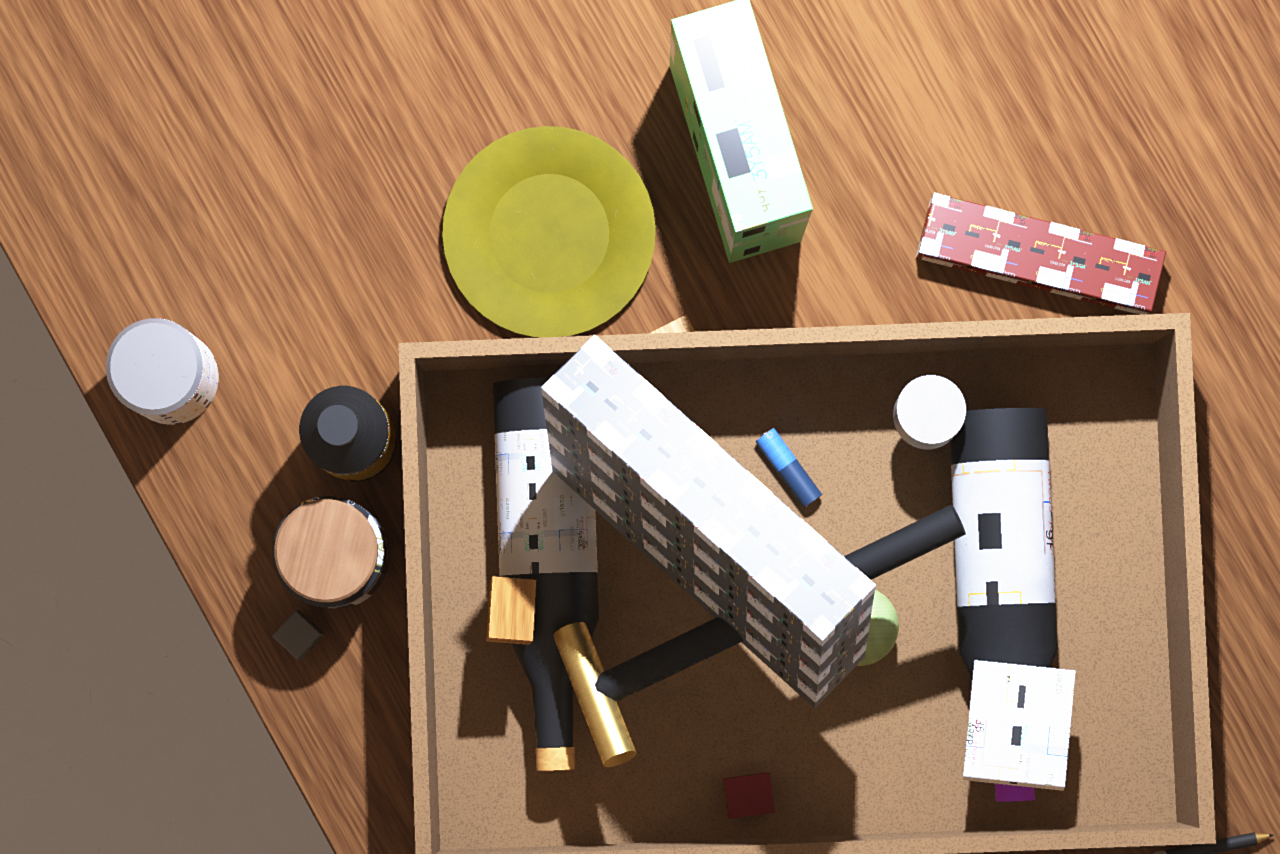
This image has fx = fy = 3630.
The box at pixel [707, 521] is at a depth of 257 centimetres.
The depth of the jar at pixel [330, 552] is 276 centimetres.
Measured from the camera, the bottle at pixel [1005, 544] is 278 centimetres away.
The picture puts the block at pixel [749, 795] at a depth of 283 centimetres.
The 3D distance between the point at [761, 220] and the bottle at pixel [1005, 544] comes to 33 centimetres.
A string stretched from the block at pixel [749, 795] to the box at pixel [707, 521] would measure 34 centimetres.
